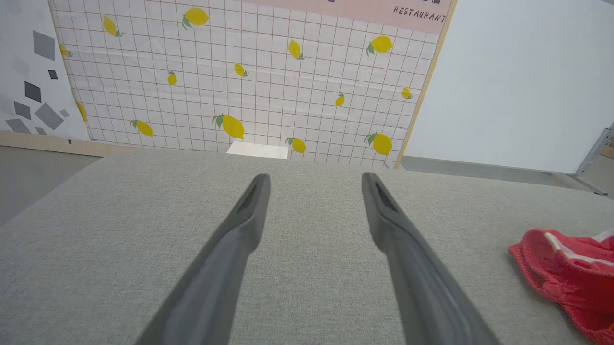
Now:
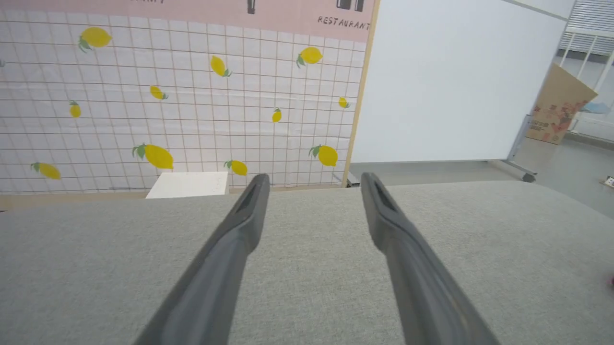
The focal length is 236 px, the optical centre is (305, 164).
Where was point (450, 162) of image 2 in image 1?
[509, 168]
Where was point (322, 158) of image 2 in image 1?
[376, 146]
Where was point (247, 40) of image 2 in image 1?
[324, 27]
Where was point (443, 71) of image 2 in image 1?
[517, 71]
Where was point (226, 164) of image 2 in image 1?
[288, 140]
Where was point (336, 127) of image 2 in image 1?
[394, 117]
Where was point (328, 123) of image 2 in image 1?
[388, 112]
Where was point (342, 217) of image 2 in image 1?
[406, 190]
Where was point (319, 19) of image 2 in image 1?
[395, 9]
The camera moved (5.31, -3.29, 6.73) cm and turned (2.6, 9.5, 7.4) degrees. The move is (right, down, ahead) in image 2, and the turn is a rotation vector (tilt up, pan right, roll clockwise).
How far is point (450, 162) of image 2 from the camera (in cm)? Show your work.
In image 1: (509, 168)
Lens distortion: too large to triangulate
Depth ~ 133.4 cm
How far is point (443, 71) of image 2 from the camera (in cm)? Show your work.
In image 1: (517, 71)
Lens distortion: too large to triangulate
Depth ~ 104.6 cm
